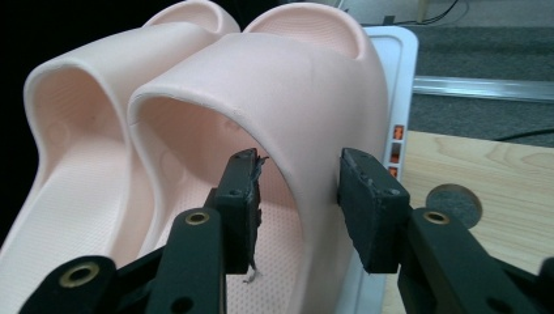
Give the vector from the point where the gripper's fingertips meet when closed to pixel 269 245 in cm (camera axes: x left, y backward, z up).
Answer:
(1.2, -2.4, -3.6)

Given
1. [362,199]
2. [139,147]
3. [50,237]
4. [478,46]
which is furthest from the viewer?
[478,46]

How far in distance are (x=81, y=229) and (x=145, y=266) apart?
13.2cm

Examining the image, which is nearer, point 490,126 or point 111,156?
point 111,156

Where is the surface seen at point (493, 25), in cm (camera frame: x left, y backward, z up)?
(-91.0, -118.4, 55.0)

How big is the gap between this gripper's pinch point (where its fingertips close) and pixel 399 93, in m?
0.10

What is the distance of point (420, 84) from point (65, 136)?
48.03 inches

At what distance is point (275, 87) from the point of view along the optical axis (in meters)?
0.10

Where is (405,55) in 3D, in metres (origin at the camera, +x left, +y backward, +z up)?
(-0.084, -0.184, 0.066)

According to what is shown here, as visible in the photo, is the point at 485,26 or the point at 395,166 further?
the point at 485,26

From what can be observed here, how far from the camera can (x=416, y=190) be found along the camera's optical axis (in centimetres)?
30.7

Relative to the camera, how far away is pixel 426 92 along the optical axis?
3.652 feet

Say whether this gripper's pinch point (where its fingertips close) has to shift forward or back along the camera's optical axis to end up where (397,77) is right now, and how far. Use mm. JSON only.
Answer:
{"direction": "forward", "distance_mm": 64}

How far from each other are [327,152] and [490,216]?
0.852ft

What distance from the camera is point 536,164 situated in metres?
0.28

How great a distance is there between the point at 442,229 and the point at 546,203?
294mm

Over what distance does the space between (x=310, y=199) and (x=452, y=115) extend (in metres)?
1.15

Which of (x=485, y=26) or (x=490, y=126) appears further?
(x=485, y=26)

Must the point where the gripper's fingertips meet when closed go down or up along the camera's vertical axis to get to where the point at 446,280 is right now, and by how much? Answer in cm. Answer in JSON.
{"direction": "down", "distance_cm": 1.6}

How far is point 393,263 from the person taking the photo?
78mm

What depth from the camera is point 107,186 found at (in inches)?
6.94

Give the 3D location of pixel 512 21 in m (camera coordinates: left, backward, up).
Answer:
(-0.972, -1.161, 0.555)

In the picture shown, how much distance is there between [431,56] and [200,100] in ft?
4.46

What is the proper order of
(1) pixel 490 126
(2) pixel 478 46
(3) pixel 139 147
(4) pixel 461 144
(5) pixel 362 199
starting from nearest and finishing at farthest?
(5) pixel 362 199
(3) pixel 139 147
(4) pixel 461 144
(1) pixel 490 126
(2) pixel 478 46

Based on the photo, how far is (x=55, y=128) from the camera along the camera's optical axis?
7.36 inches

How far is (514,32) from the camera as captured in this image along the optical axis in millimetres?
1139

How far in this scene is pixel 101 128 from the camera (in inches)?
7.86
